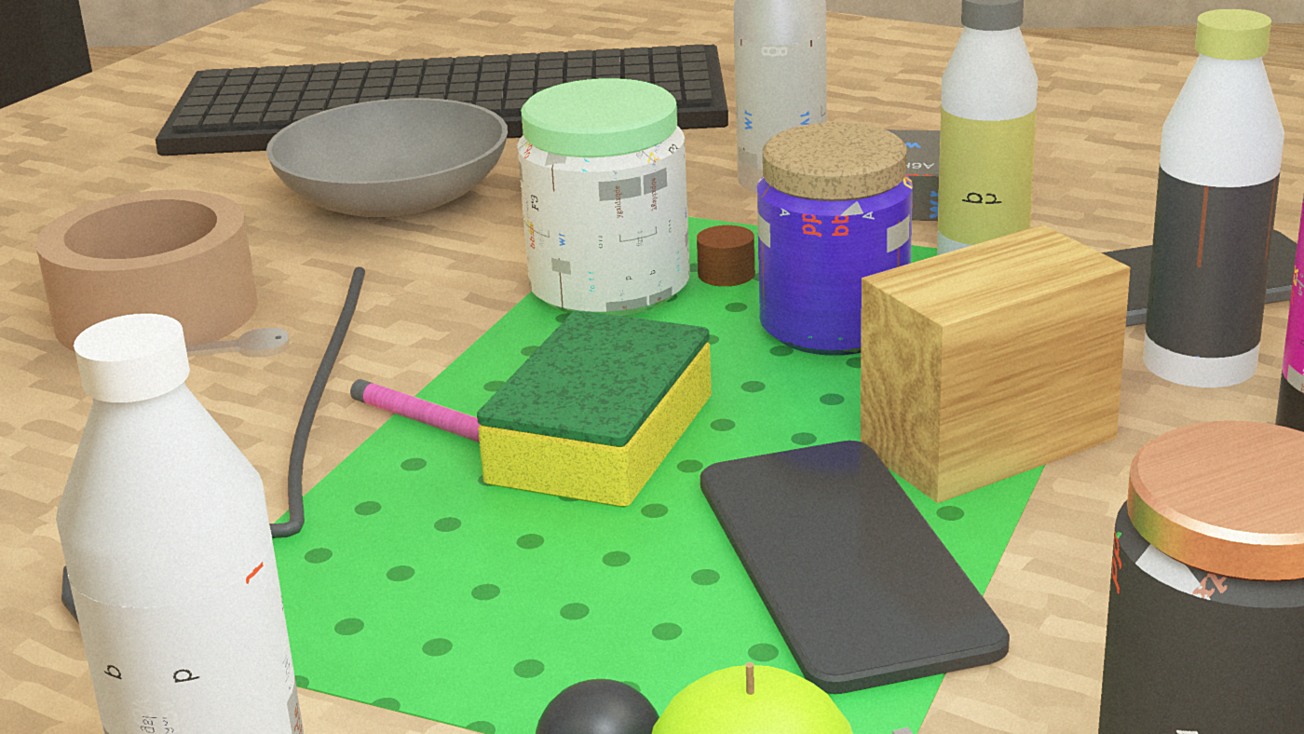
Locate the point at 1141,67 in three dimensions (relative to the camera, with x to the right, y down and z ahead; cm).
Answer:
(32.4, -19.8, 123.6)

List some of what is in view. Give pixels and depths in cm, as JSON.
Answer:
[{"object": "jar", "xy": [828, 229], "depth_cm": 85.0}, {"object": "bottle", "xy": [986, 129], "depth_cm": 92.5}]

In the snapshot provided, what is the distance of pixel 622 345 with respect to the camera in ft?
2.71

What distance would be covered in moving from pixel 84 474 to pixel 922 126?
728 mm

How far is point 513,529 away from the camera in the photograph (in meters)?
0.76

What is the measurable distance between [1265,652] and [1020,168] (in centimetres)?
47.3

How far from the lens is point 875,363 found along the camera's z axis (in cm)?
77.8

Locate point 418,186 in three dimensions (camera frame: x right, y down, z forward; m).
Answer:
(-0.128, -0.099, 1.023)

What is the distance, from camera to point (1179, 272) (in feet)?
2.71

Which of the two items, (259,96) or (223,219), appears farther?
(259,96)

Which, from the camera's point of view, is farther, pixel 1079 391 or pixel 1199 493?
pixel 1079 391

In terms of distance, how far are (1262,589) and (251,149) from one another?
81.3 cm

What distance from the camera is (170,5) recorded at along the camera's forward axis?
11.154 feet

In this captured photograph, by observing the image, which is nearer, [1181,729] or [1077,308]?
[1181,729]

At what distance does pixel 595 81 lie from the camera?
94.9 cm

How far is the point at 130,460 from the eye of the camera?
0.53 m

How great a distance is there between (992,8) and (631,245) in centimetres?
20.9

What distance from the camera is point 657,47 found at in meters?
1.27
